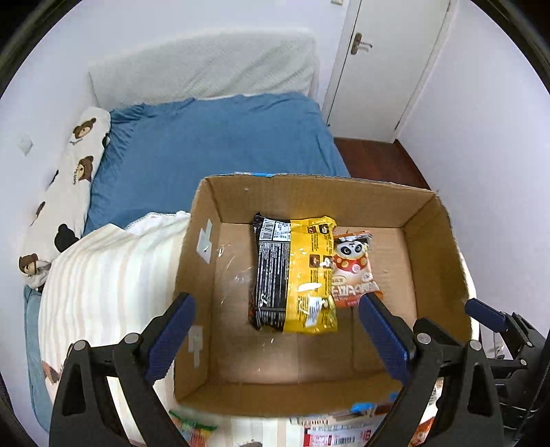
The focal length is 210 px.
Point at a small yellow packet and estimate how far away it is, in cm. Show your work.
Position in the image: (291, 300)
Edge pixels: (257, 272), (332, 275)
Apparent span = √((332 - 257)² + (275 - 272)²) = 75 px
Physical span ≈ 9.1 cm
Distance from the camera = focal length · physical span / apparent span = 210 · 9.1 / 75 = 25.5 cm
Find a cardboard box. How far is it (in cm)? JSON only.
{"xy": [247, 371], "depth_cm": 22.3}
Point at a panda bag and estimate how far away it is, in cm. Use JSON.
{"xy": [352, 273], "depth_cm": 26.3}
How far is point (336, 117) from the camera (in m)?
1.523
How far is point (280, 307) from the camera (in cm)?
23.5
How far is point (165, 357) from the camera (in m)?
0.068
